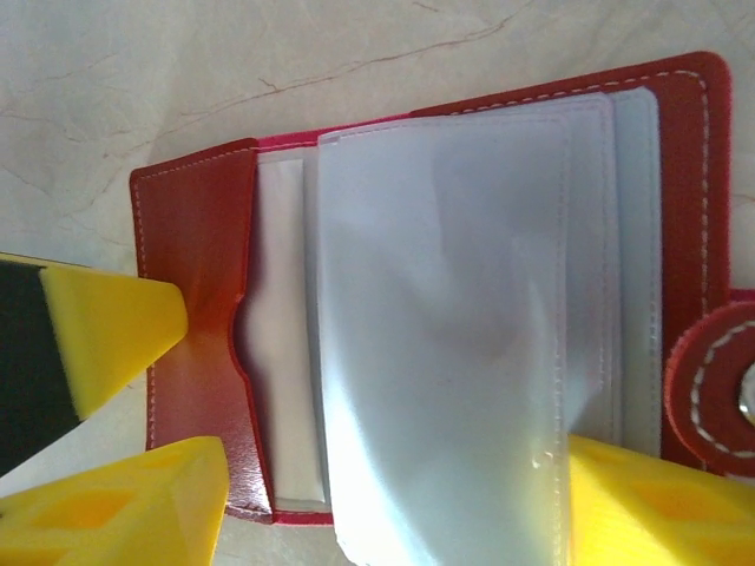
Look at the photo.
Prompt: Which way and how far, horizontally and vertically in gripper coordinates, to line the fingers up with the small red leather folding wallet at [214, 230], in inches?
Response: left 1.8 inches and up 1.1 inches

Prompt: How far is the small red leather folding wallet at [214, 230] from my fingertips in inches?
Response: 3.0 inches

